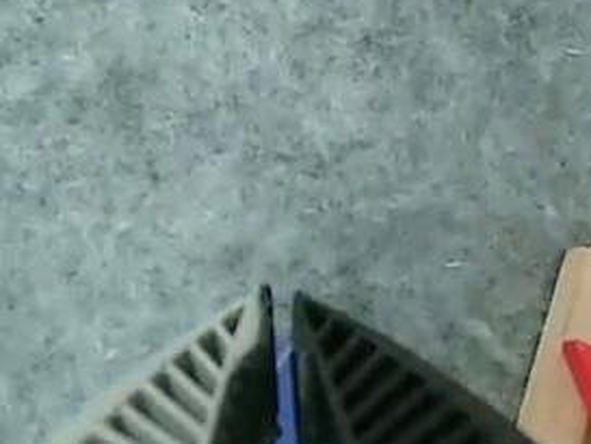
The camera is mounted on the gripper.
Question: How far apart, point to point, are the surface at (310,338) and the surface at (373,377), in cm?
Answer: 1.1 cm

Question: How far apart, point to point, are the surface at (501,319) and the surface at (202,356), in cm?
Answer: 9.0 cm

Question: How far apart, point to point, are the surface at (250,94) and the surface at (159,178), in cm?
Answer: 2.3 cm

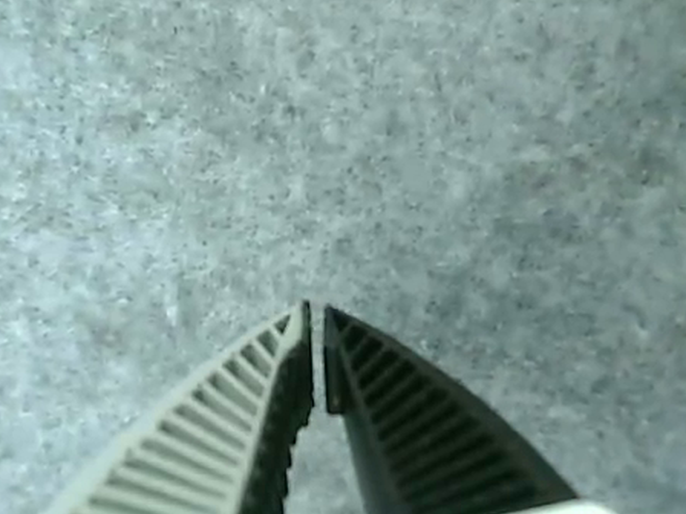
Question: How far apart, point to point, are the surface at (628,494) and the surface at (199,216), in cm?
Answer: 11.0 cm

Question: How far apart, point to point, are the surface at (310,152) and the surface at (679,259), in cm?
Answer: 8.1 cm

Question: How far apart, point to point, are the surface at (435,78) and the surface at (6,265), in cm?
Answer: 9.8 cm

